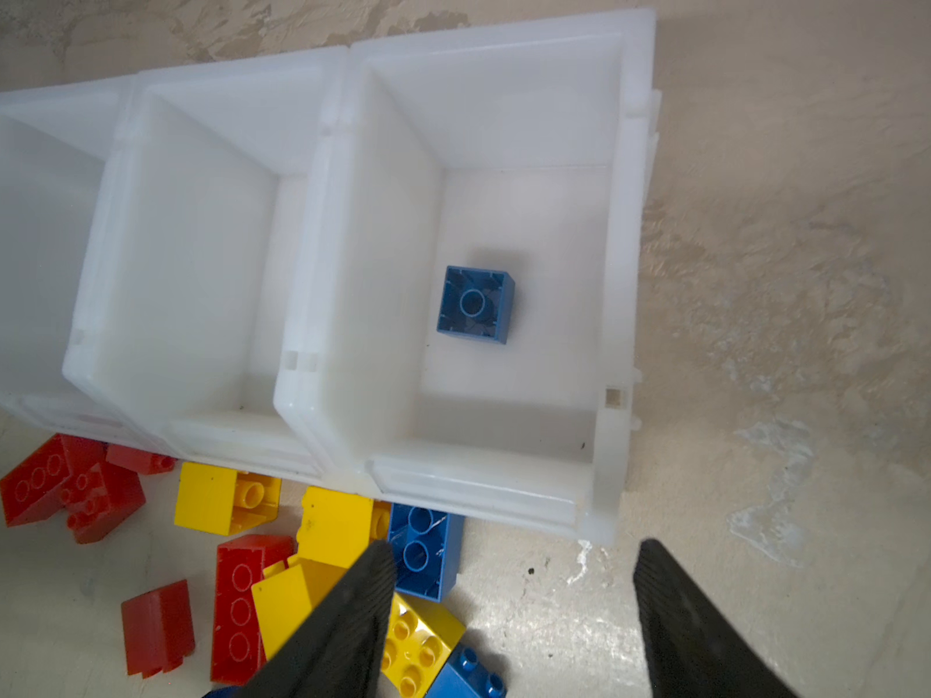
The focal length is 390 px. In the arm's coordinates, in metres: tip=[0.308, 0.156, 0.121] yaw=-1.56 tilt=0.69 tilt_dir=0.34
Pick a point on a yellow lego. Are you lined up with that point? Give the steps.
Yellow lego: at (228, 500)
Spot straight below the gripper: (558, 513)
Offset right in the image: about -0.180 m
Offset up in the image: about -0.007 m, after correcting for the viewing angle (in raw pixels, the point is above the landing spot)
Image right, in the arm's axes = (cos(yaw), sin(yaw)) = (cos(-1.56), sin(-1.56)) = (0.011, -1.000)
Image up, in the arm's axes = (-sin(yaw), cos(yaw)) = (1.000, 0.011)
Move = offset right * image right + offset up * image up = -0.180 * (0.011, -1.000) + (-0.007) * (1.000, 0.011) = (-0.009, 0.180) m
Target = tip + move = (0.308, 0.156) + (-0.009, 0.180) = (0.299, 0.336) m
Length of the move = sqrt((-0.009)^2 + 0.180^2) = 0.180 m
Lined up (within 0.02 m)? 0.180 >= 0.02, so no
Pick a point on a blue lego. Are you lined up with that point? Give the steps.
Blue lego: at (476, 303)
Spot straight below the gripper: (558, 513)
Offset right in the image: about -0.044 m
Offset up in the image: about 0.088 m
Image right, in the arm's axes = (cos(yaw), sin(yaw)) = (cos(-1.56), sin(-1.56)) = (0.011, -1.000)
Image up, in the arm's axes = (-sin(yaw), cos(yaw)) = (1.000, 0.011)
Move = offset right * image right + offset up * image up = -0.044 * (0.011, -1.000) + 0.088 * (1.000, 0.011) = (0.088, 0.045) m
Target = tip + move = (0.308, 0.156) + (0.088, 0.045) = (0.396, 0.201) m
Length of the move = sqrt(0.088^2 + 0.045^2) = 0.099 m
Lined up (within 0.02 m)? 0.099 >= 0.02, so no
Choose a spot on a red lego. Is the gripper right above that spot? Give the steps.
Red lego: at (158, 633)
Spot straight below the gripper: (558, 513)
Offset right in the image: about -0.244 m
Offset up in the image: about -0.084 m
Image right, in the arm's axes = (cos(yaw), sin(yaw)) = (cos(-1.56), sin(-1.56)) = (0.011, -1.000)
Image up, in the arm's axes = (-sin(yaw), cos(yaw)) = (1.000, 0.011)
Move = offset right * image right + offset up * image up = -0.244 * (0.011, -1.000) + (-0.084) * (1.000, 0.011) = (-0.087, 0.243) m
Target = tip + move = (0.308, 0.156) + (-0.087, 0.243) = (0.221, 0.399) m
Length of the move = sqrt((-0.087)^2 + 0.243^2) = 0.258 m
Lined up (within 0.02 m)? 0.258 >= 0.02, so no
